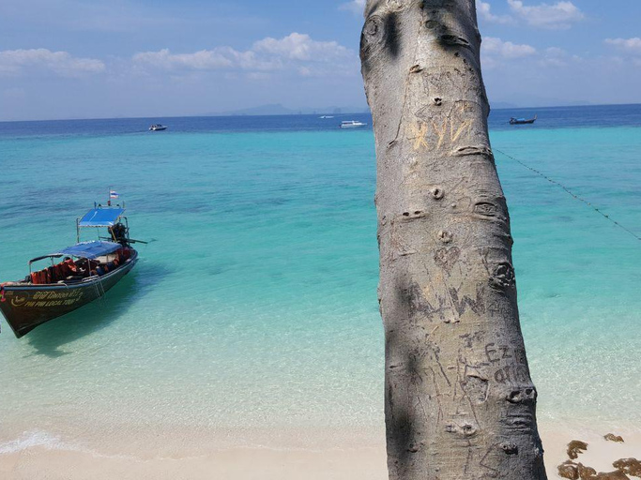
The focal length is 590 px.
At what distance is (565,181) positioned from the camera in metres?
28.8

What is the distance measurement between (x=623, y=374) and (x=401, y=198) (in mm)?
8924

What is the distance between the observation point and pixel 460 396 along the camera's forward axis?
1094 millimetres

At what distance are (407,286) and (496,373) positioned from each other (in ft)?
0.77

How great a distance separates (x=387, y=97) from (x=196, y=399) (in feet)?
26.6

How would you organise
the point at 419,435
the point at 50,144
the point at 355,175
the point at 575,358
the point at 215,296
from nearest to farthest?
the point at 419,435
the point at 575,358
the point at 215,296
the point at 355,175
the point at 50,144

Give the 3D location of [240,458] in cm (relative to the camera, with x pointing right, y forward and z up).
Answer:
(-98, 729, -269)

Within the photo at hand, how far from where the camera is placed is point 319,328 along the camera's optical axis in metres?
11.1

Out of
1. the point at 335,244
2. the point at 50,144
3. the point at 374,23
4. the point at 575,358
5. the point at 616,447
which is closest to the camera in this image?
the point at 374,23

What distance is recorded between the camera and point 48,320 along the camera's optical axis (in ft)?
38.1

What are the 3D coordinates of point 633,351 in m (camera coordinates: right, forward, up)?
(5.02, 9.52, -1.79)

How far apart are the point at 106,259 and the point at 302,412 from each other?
8208 mm

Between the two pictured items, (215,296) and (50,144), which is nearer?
(215,296)

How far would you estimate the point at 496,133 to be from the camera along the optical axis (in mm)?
68918

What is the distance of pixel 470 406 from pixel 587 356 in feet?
30.6

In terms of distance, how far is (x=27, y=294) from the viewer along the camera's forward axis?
10724mm

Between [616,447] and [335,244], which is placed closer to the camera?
[616,447]

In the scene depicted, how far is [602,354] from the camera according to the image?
9.43 meters

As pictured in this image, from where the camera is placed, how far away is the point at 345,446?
737cm

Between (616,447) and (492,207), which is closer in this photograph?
(492,207)

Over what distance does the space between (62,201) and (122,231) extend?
13.4 meters

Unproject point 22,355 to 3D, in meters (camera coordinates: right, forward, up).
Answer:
(-5.27, 10.50, -2.05)

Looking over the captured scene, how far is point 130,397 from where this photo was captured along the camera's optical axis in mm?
8870
